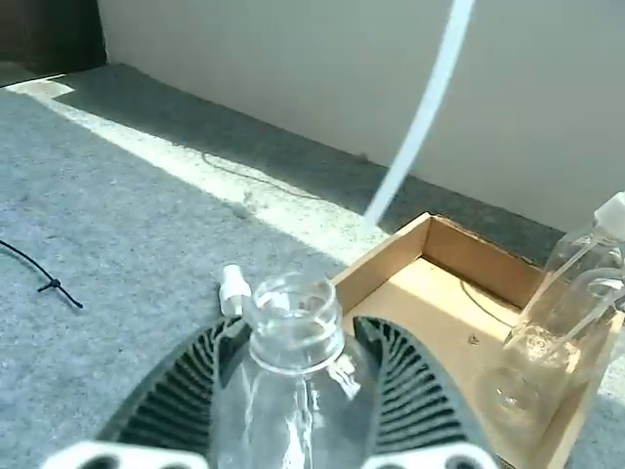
Prompt: Straight-line distance, the point at 18,228 to the box at 449,309?
Response: around 14.0 inches

Prompt: How far is the box at 449,309 from where the picture was taken?
Response: around 13.0 inches

Prompt: What's the z-distance of the point at 242,286 from the camera?
Response: around 12.1 inches

Prompt: Report the depth value at the point at 270,170.
Response: around 18.8 inches

Prompt: is the point at 93,147 nearer to camera compared to the point at 18,228
Return a boolean.
Response: false

Prompt: Need depth of the point at 453,182 from the camera.
Response: around 18.5 inches

Prompt: From the camera, how far is the point at 487,172?
Response: around 17.5 inches

Prompt: In this picture, how far from the camera is the point at 500,78?
Response: around 15.7 inches

